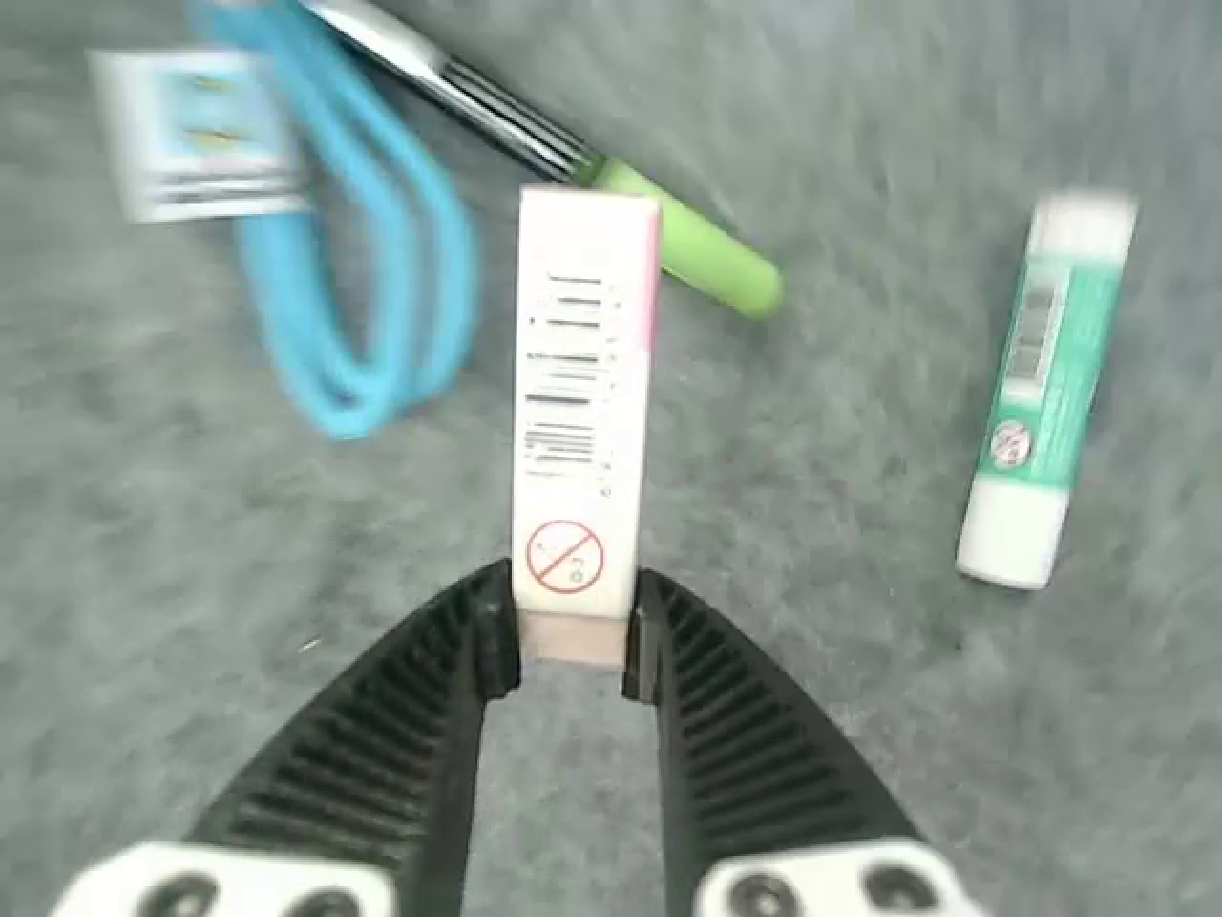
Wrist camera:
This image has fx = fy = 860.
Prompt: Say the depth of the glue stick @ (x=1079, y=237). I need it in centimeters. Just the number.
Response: 18.0

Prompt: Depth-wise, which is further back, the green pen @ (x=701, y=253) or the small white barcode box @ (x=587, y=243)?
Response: green pen

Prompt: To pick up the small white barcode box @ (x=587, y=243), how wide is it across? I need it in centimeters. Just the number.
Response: 1.7

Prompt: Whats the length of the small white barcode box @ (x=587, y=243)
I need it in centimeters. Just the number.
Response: 6.5

